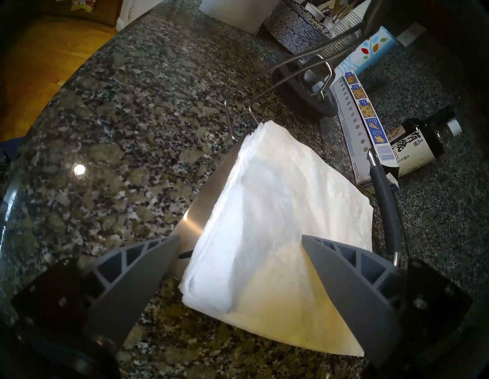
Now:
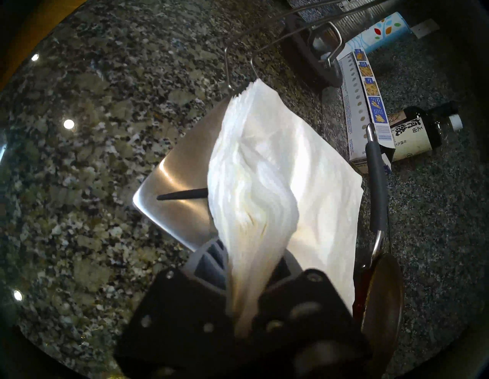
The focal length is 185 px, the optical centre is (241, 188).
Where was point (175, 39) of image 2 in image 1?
[178, 100]
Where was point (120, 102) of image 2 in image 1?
[136, 169]
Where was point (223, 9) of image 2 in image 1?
[217, 60]
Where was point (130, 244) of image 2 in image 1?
[158, 303]
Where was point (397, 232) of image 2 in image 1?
[414, 245]
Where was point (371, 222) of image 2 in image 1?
[387, 245]
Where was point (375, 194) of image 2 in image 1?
[386, 216]
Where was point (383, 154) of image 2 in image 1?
[388, 174]
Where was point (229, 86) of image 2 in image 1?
[233, 137]
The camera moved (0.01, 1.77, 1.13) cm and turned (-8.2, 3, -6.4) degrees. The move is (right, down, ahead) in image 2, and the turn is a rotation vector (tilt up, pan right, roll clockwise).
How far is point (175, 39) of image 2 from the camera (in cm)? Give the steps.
In image 1: (178, 100)
Lens distortion: too large to triangulate
Depth by eye ≈ 16.1 cm
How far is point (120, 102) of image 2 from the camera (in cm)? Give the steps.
In image 1: (136, 169)
Lens distortion: too large to triangulate
Depth by eye ≈ 12.1 cm
